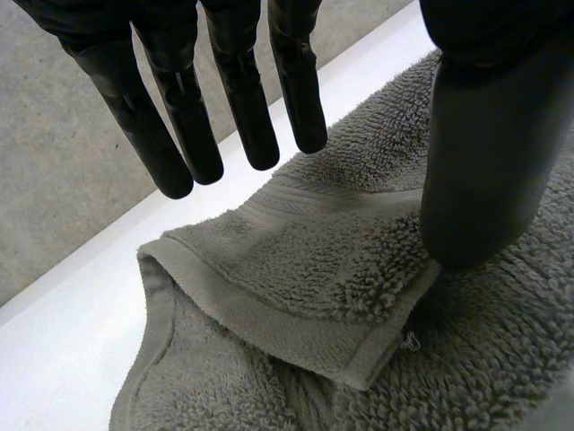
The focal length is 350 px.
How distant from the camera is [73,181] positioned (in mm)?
591

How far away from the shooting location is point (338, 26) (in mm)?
706

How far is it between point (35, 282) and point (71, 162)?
0.21 meters

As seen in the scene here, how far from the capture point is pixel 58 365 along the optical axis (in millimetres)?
333

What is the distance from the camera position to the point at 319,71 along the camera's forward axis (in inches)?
27.42

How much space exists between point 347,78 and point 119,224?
1.492 feet

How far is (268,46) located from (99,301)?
20.66 inches

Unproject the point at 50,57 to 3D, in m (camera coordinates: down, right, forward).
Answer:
(-0.248, -0.366, 0.538)

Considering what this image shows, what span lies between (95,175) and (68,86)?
0.14m

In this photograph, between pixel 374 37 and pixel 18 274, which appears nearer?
pixel 18 274

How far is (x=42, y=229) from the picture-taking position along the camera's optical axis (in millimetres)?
591

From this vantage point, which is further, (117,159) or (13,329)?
(117,159)

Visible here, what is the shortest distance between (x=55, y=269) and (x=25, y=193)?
0.13m

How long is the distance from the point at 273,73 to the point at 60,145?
1.292 ft

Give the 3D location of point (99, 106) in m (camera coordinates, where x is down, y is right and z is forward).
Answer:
(-0.186, -0.313, 0.580)

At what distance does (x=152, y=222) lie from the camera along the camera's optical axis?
519 mm

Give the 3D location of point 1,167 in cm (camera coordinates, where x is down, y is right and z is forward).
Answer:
(-8.0, -45.0, 54.8)

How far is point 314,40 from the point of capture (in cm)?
69.1

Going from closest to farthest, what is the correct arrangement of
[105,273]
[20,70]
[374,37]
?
[105,273]
[20,70]
[374,37]

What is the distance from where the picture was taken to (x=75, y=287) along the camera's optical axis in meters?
0.46

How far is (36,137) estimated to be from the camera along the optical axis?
0.56m

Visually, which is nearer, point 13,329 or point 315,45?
point 13,329

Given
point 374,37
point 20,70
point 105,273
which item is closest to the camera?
point 105,273
